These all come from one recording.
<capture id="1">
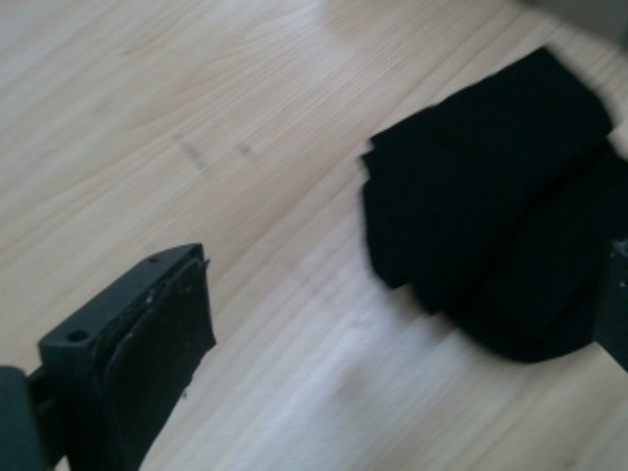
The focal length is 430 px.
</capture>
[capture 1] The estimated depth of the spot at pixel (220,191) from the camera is 8.2 in.
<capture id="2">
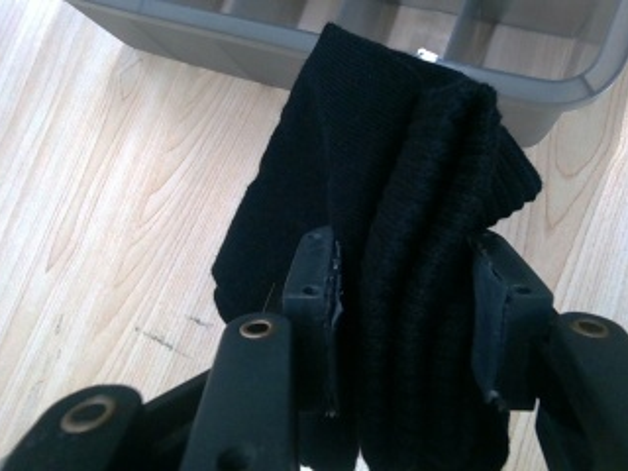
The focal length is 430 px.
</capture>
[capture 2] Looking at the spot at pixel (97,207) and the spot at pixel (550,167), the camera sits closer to the spot at pixel (550,167).
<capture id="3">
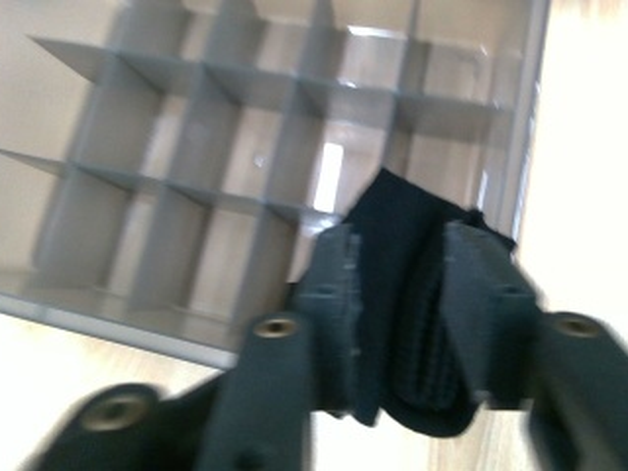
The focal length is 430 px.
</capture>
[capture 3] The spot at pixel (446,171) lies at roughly 10.7 in from the camera.
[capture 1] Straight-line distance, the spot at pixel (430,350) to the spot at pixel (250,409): 2.8 in.
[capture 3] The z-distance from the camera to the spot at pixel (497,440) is 9.3 in.
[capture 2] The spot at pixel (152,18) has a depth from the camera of 8.2 in.
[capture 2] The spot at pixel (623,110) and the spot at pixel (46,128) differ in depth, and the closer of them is the spot at pixel (623,110).
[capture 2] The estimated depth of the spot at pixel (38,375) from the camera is 11.4 in.
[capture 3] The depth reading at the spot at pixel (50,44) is 11.5 in.
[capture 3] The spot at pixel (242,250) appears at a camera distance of 11.4 in.
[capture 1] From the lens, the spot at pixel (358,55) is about 8.7 in away.
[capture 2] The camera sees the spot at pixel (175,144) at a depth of 11.4 in.
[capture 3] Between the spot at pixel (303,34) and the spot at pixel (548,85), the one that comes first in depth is the spot at pixel (548,85).
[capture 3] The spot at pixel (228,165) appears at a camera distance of 11.9 in.
